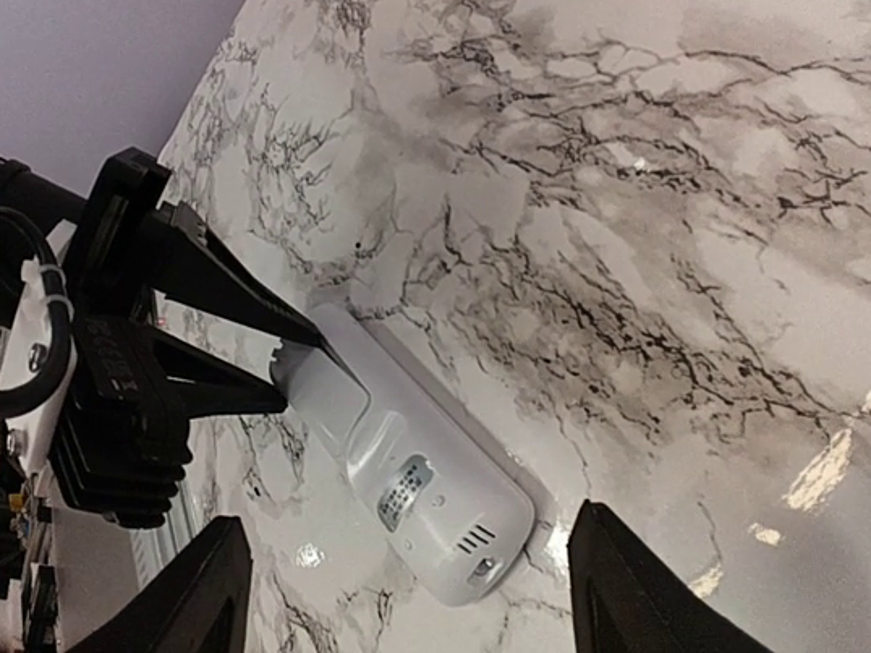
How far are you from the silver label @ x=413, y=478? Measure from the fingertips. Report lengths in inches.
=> 2.8 inches
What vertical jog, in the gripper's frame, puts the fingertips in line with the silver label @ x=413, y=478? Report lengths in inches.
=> 1.8 inches down
